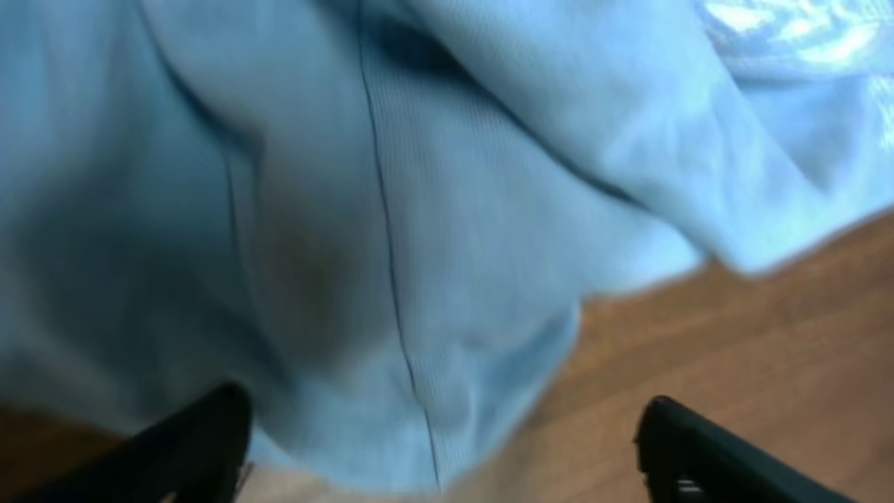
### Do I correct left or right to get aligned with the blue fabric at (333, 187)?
Left, as far as I can tell.

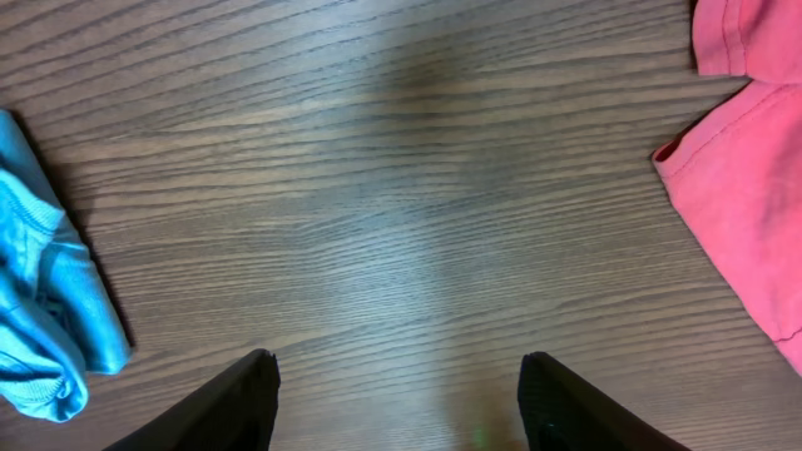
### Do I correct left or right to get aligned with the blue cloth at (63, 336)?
Left, as far as I can tell.

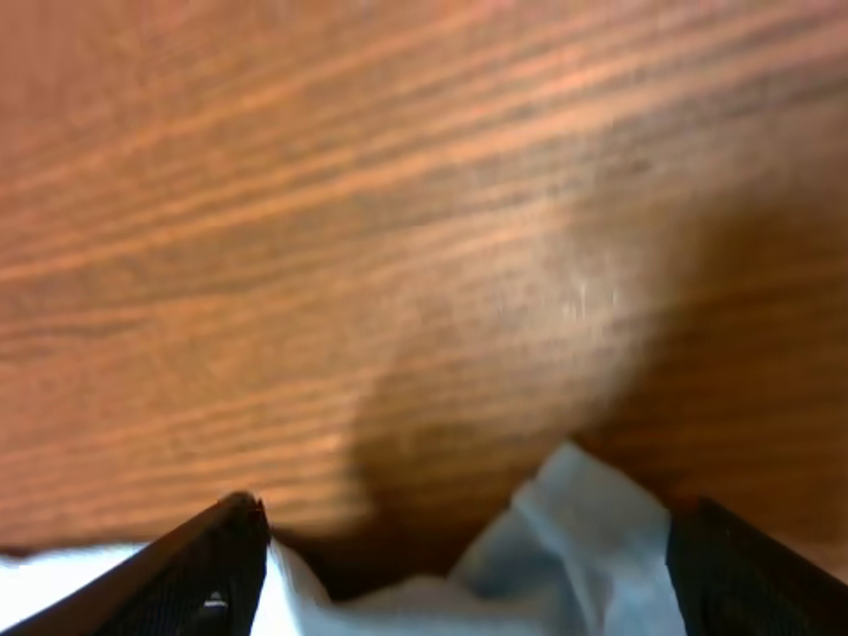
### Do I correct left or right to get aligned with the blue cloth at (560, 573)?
Right, as far as I can tell.

